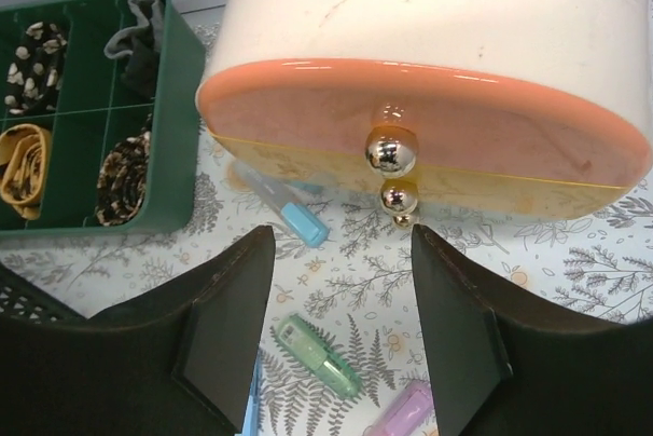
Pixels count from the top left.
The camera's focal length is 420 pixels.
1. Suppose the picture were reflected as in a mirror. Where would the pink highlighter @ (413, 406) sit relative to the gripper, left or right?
left
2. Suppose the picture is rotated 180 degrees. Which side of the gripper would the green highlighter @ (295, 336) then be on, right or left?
right
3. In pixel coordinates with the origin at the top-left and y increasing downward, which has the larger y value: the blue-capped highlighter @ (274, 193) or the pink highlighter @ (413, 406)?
the pink highlighter
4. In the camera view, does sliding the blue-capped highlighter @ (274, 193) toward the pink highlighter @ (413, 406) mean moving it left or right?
right
